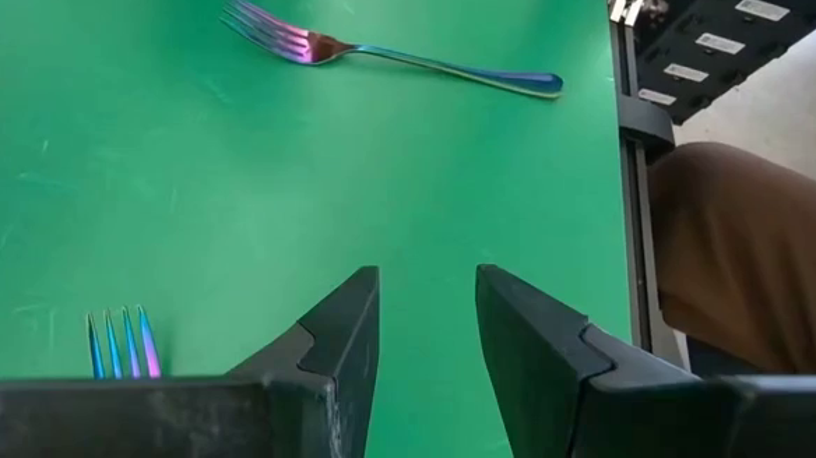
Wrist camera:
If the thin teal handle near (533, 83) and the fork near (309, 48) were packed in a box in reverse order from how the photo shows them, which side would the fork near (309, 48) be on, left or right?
right
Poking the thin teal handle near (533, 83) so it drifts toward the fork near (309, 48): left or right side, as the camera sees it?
right
